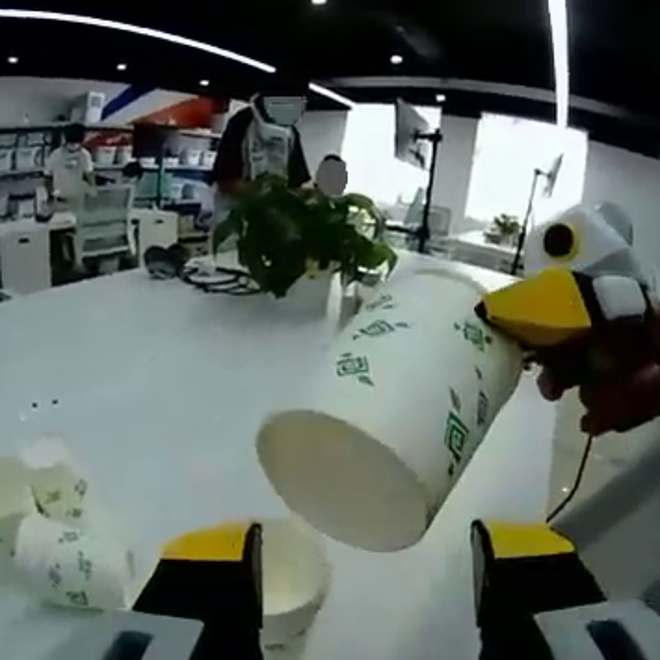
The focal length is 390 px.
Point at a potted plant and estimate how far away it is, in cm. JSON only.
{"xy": [298, 233], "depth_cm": 73.0}
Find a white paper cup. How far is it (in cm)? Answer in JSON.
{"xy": [292, 562], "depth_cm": 20.3}
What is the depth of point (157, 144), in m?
3.248
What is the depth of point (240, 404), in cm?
51.0
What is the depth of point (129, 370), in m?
0.530
